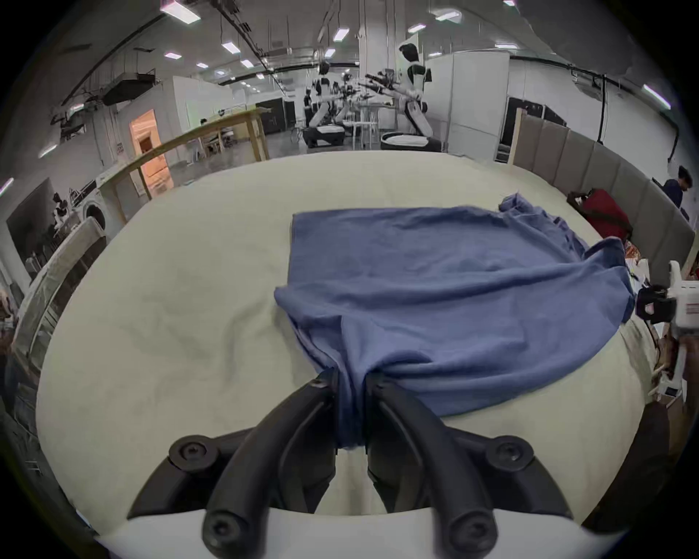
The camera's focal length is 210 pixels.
- depth from camera for the spot at pixel (259, 158)
Measure in meters.
- 1.350 metres
- The spot at pixel (281, 237) is how far from the camera? Measure in meters.
- 0.313 metres
- Please tell me the depth of the spot at pixel (374, 113) as seen from the camera. Measure in meters.
- 2.755 metres
- Can you tell how much farther the camera is from the spot at pixel (434, 284) than from the spot at pixel (445, 326)? Measure in meters.
- 0.026 metres
- How far is the spot at pixel (281, 237) from the spot at pixel (509, 300)? Measure in meters.
- 0.326 metres
